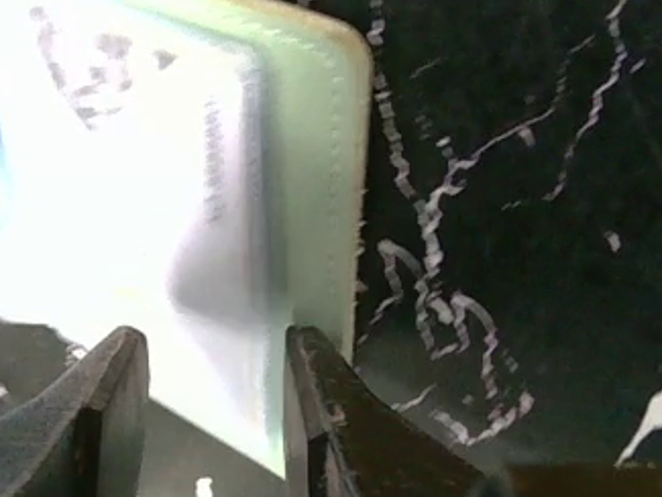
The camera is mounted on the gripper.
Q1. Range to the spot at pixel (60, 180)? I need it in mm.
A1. 162 millimeters

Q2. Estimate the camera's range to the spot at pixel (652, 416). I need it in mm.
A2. 123 millimeters

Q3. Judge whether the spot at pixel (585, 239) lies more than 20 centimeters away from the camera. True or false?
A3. false

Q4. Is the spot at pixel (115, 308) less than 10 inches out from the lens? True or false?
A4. true

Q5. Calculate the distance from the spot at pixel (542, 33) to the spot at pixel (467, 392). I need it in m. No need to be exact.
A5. 0.06 meters

